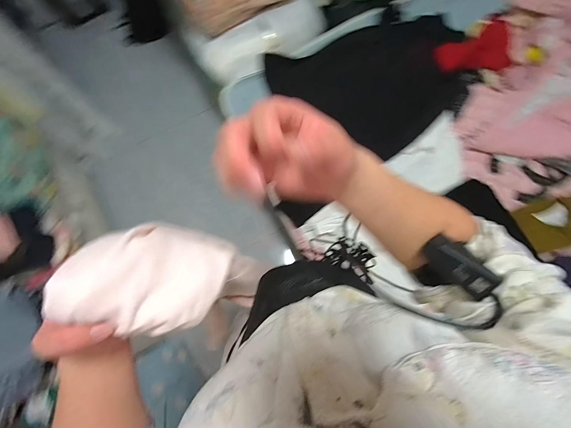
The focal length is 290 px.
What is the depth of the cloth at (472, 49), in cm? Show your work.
Endpoints: (437, 65), (509, 31)
Real size ≈ 27.5 cm
Size in the image = √((509 - 437)² + (65 - 31)²) = 80 px
Depth = focal length × real size / size in the image = 290 × 27.5 / 80 = 99.7 cm
